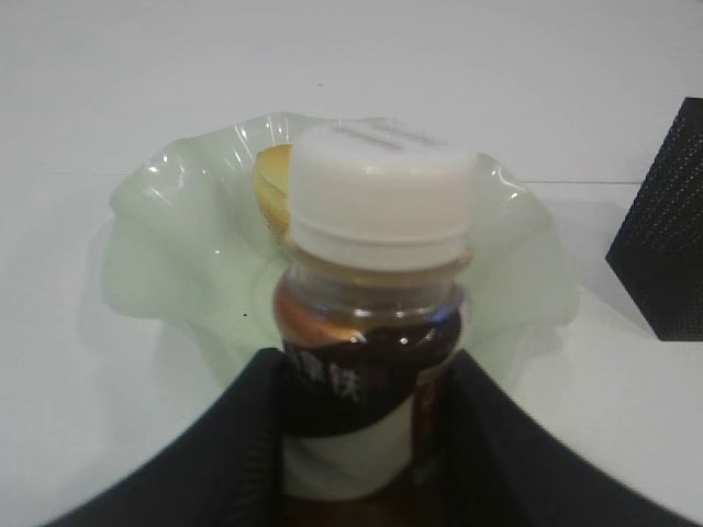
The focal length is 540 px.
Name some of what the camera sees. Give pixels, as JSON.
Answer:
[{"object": "white cap", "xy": [379, 181]}]

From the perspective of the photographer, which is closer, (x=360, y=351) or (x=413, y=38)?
(x=360, y=351)

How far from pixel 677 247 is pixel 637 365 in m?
0.064

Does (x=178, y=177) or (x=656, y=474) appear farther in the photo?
(x=178, y=177)

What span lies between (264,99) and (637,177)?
0.315 meters

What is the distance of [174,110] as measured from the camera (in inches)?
17.33

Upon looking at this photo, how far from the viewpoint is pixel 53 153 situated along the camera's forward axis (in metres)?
0.374

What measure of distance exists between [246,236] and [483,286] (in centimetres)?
13.5

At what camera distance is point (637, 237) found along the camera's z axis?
0.312 m

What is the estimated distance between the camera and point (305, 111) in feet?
1.526

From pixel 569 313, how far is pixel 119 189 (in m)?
0.213

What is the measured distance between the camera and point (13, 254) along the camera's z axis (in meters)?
0.296

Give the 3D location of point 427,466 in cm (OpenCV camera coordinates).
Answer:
(1.4, 4.0, 9.8)

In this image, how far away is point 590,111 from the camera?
527 mm

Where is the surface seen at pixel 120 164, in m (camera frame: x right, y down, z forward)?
(-0.159, -0.056, 0.373)

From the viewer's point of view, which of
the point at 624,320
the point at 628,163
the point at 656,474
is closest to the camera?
the point at 656,474

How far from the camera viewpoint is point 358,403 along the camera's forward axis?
8.5 cm

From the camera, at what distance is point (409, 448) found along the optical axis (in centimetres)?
9.1
